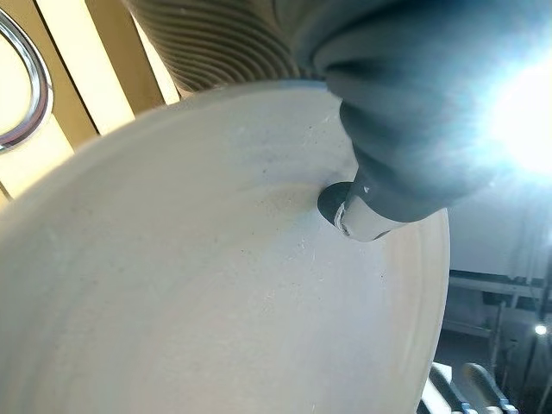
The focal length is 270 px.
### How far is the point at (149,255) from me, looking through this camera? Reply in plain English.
The range from the camera to the point at (149,255) is 9.8 cm.

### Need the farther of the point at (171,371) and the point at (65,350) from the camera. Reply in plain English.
In this photo, of the point at (171,371) and the point at (65,350), the more distant one is the point at (171,371).

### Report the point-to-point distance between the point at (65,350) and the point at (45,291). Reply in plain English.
The vector from the point at (65,350) to the point at (45,291) has a length of 2.3 cm.

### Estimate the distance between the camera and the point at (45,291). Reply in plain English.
The estimated depth of the point at (45,291) from the camera is 7.9 cm.

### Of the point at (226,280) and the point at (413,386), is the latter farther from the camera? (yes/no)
Yes

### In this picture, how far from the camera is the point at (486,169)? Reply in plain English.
The image puts the point at (486,169) at a depth of 6.4 cm.

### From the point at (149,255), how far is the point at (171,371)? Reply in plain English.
The point at (171,371) lies at a distance from the point at (149,255) of about 5.4 cm.

